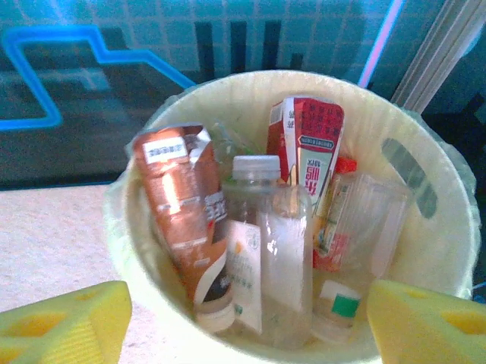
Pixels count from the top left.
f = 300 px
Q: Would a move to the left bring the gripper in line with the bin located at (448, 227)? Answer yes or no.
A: No
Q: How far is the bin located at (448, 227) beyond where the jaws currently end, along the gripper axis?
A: 11.7 cm
